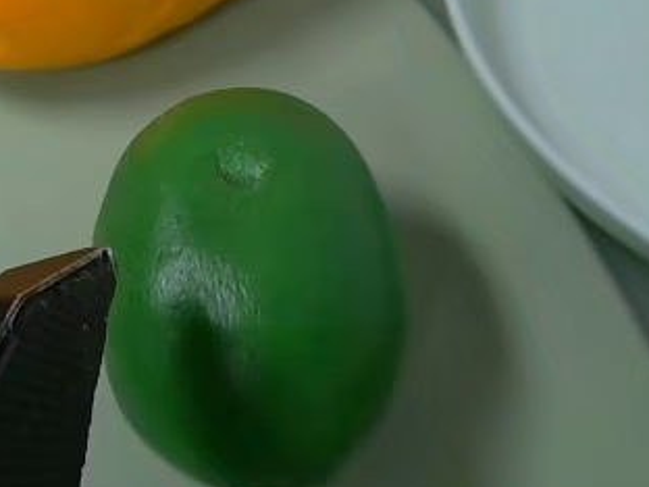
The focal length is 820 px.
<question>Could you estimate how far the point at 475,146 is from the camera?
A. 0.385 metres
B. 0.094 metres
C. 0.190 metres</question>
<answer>C</answer>
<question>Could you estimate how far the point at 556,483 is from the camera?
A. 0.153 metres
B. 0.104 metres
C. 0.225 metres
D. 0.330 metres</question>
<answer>A</answer>
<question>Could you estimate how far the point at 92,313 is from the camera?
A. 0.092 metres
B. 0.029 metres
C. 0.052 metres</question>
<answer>A</answer>
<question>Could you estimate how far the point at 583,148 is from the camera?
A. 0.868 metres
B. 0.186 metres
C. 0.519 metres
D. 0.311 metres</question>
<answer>B</answer>
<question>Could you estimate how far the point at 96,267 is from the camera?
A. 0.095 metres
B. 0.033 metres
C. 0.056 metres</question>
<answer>A</answer>
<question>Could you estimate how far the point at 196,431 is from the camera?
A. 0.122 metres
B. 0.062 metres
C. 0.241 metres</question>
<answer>A</answer>
